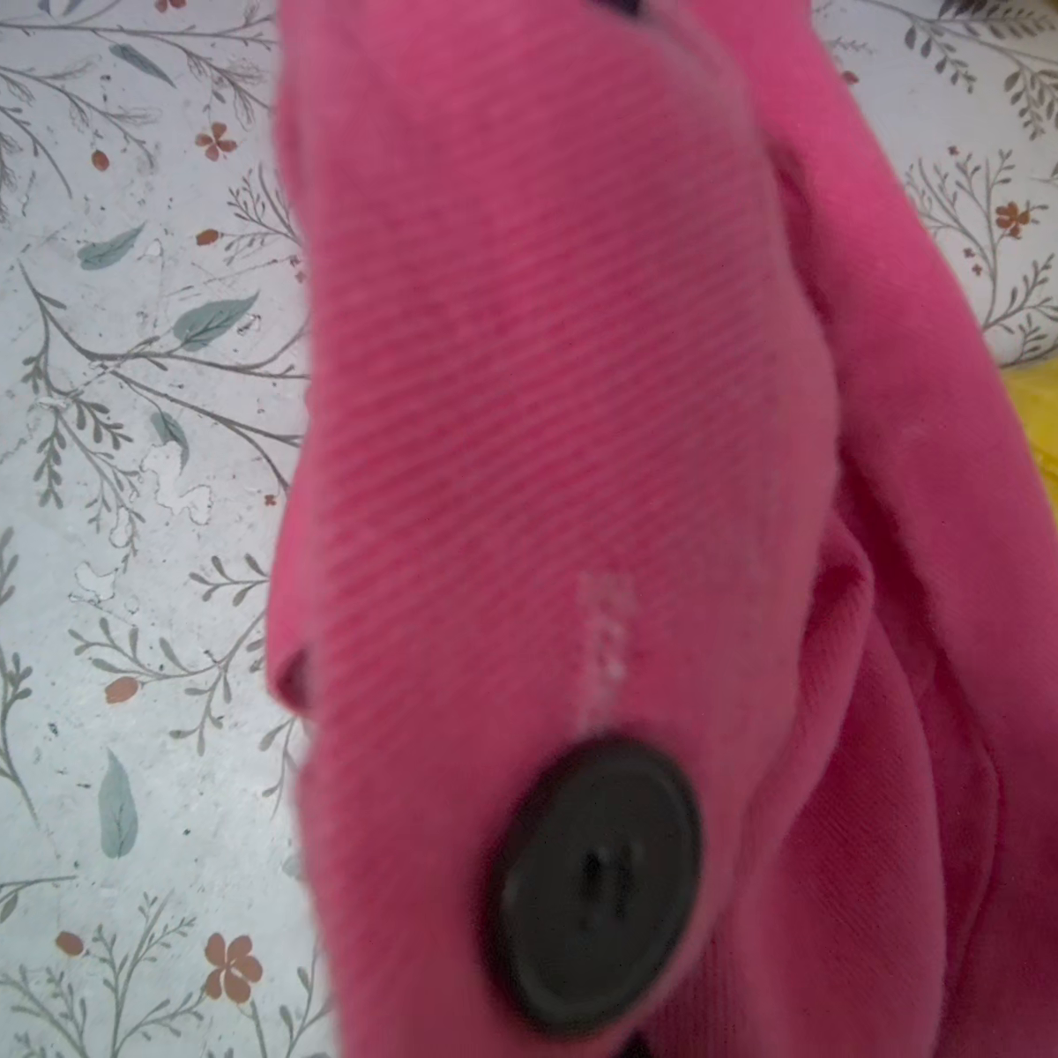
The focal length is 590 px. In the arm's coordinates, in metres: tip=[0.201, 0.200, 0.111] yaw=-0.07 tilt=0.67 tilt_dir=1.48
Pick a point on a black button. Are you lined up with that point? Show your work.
Black button: pixel (564, 953)
Where the gripper would land if lowered straight down: (500, 751)
Gap right in the image ≈ 0.005 m
Gap up in the image ≈ 0.001 m
Image right, in the arm's axes = (cos(yaw), sin(yaw)) = (cos(-0.07), sin(-0.07)) = (0.998, -0.070)
Image up, in the arm's axes = (-sin(yaw), cos(yaw)) = (0.070, 0.998)
Move = gap right * image right + gap up * image up = 0.005 * (0.998, -0.070) + 0.001 * (0.070, 0.998) = (0.005, 0.001) m
Goal = tip + move = (0.201, 0.200) + (0.005, 0.001) = (0.206, 0.201) m
Length of the move = sqrt(0.005^2 + 0.001^2) = 0.005 m
Lined up (within 0.02 m)? 0.005 < 0.02, so yes
